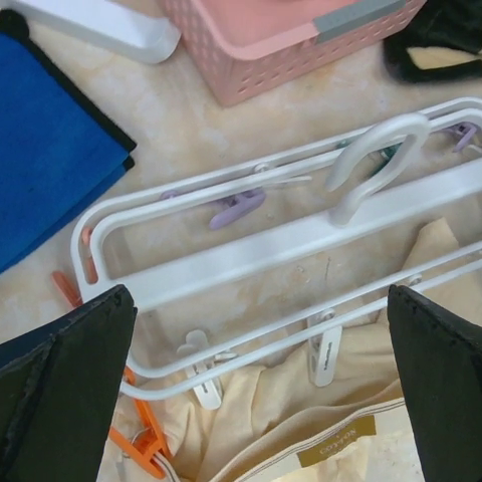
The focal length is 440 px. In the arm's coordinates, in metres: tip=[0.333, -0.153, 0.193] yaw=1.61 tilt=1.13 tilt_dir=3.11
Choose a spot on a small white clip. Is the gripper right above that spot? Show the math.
Small white clip: at (325, 341)
Where the gripper would land: (228, 328)
Gap right in the picture ≈ 0.067 m
Gap up in the picture ≈ -0.011 m
Picture right, in the arm's axes = (cos(yaw), sin(yaw)) = (cos(1.61), sin(1.61)) = (-0.039, 0.999)
Picture up, in the arm's axes = (-sin(yaw), cos(yaw)) = (-0.999, -0.039)
Move = gap right * picture right + gap up * picture up = 0.067 * (-0.039, 0.999) + (-0.011) * (-0.999, -0.039) = (0.008, 0.067) m
Goal = tip + move = (0.333, -0.153) + (0.008, 0.067) = (0.341, -0.086) m
Distance to move = sqrt(0.008^2 + 0.067^2) = 0.067 m
Lined up (within 0.02 m)? 0.067 >= 0.02, so no
